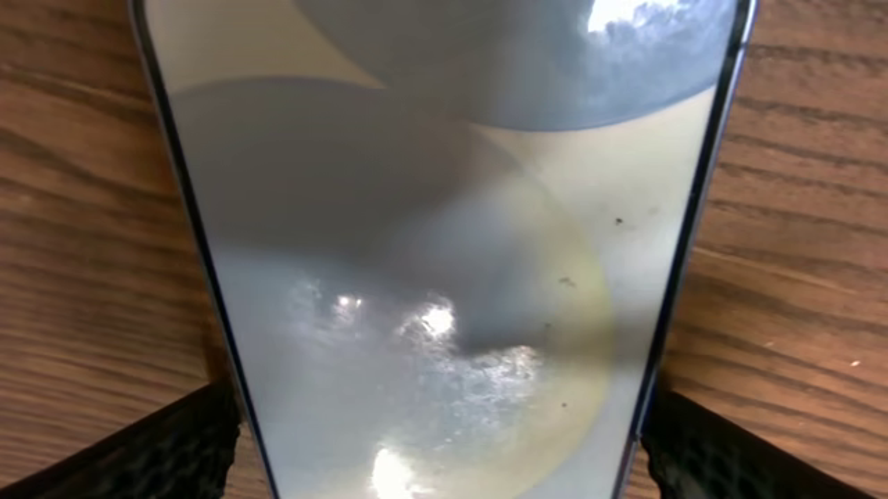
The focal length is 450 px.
The z-distance from the camera to the phone is 6.3 cm.
Lining up the fingers on the phone means moving them 0.0 cm to the right and 5.7 cm up.
